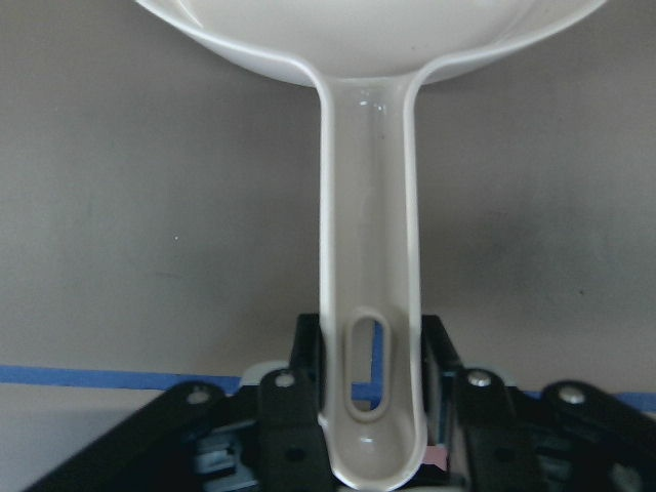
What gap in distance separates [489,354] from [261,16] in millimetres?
198

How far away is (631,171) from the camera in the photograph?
0.23m

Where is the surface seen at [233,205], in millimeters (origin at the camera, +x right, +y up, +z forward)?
(-51, 20, 246)

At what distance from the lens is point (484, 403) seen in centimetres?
10.0

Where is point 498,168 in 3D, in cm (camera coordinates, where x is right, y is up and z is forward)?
(8.3, 3.8, 23.7)

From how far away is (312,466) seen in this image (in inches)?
3.22

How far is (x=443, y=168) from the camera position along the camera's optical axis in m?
0.24

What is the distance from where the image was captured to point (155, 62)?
9.70 inches

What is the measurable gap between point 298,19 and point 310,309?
0.14 m

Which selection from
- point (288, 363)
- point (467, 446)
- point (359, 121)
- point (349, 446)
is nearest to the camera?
point (467, 446)

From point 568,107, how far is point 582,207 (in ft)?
0.17

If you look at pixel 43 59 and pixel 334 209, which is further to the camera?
pixel 43 59

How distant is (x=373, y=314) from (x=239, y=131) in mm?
133

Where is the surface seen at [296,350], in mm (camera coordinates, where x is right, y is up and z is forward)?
(-10, -29, 132)

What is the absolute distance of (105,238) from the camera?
0.25 metres

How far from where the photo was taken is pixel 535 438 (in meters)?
0.10

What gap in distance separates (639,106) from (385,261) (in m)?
0.17

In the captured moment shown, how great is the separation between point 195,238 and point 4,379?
13.1cm

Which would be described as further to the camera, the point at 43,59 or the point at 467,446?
the point at 43,59

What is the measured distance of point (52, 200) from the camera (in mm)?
251

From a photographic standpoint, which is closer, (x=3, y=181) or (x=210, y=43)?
(x=210, y=43)

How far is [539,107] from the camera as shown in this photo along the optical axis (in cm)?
23.6

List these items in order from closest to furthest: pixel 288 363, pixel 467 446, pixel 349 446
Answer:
pixel 467 446, pixel 288 363, pixel 349 446
